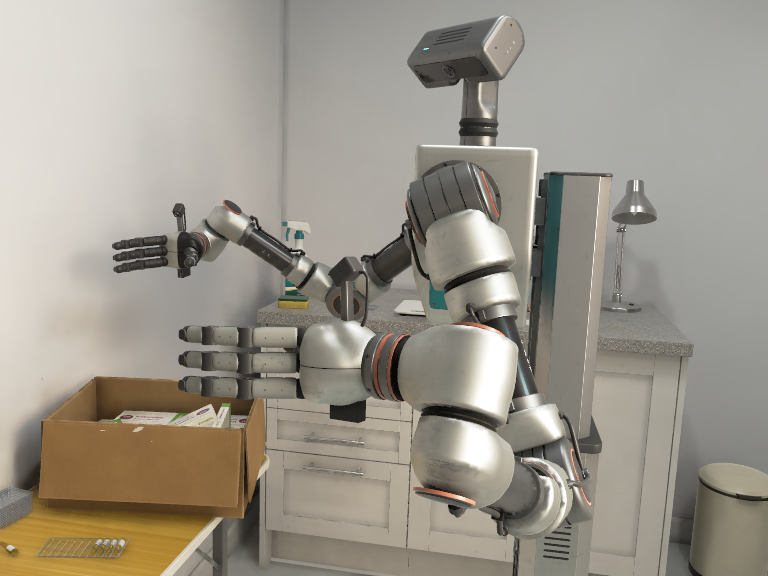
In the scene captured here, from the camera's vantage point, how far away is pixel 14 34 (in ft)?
4.249

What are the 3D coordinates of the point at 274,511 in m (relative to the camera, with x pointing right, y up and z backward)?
(-0.367, -0.750, -2.351)

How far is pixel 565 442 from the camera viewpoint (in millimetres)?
825

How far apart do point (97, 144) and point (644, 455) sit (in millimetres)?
1721

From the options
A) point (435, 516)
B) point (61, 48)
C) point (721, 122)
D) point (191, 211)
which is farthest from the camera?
point (721, 122)

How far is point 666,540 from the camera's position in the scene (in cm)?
211.0

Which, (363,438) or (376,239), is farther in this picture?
(376,239)

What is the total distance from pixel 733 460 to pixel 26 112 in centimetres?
254.4

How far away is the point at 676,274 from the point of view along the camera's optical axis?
8.344 feet

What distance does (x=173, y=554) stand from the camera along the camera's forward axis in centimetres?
118.7

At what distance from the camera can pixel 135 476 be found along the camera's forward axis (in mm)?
1289

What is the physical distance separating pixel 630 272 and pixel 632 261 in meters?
0.041

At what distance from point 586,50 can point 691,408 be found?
1363 mm

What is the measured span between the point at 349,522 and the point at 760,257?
1702 mm

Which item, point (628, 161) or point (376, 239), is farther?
point (376, 239)

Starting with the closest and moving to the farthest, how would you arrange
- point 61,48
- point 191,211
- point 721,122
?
point 61,48 → point 191,211 → point 721,122

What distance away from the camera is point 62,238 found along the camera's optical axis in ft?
4.822

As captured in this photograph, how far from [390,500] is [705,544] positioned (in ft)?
3.614

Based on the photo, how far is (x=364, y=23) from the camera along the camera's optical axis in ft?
8.610

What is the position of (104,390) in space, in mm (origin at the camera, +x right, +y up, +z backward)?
(-629, -231, -1577)

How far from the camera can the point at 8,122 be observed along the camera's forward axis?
4.248ft

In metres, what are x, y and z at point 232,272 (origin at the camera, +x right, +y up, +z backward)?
(-0.510, 0.052, -2.357)

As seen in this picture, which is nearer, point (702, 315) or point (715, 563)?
point (715, 563)
